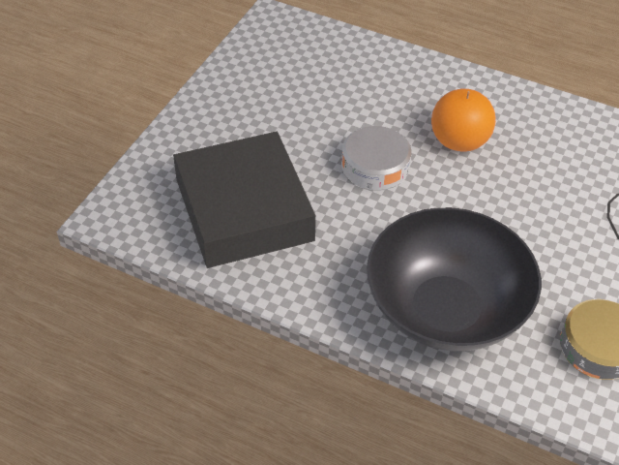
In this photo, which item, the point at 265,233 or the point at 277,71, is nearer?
the point at 265,233

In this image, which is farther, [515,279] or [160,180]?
[160,180]

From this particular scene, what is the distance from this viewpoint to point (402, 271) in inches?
43.03

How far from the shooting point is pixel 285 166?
3.774 feet

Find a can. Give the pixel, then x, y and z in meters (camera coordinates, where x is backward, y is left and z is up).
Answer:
(376, 158), at (-1.177, -0.082, 0.090)

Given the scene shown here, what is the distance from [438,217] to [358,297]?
0.129 metres

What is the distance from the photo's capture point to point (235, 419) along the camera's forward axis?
1.792 metres

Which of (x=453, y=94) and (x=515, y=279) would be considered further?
(x=453, y=94)

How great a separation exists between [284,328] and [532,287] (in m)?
0.271

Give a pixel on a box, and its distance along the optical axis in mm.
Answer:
(244, 199), 1115 mm

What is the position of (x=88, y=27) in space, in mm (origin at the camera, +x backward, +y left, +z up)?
(-2525, 575, 532)

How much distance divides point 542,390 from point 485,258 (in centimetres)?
16.7

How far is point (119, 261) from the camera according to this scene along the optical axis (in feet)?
3.691

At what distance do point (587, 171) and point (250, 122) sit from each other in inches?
17.09

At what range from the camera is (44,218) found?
2.101 metres

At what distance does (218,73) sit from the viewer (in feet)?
4.354

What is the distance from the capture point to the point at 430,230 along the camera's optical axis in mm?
1103

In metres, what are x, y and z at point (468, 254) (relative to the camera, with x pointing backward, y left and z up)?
(-1.105, -0.181, -0.025)

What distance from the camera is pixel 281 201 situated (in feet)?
3.653
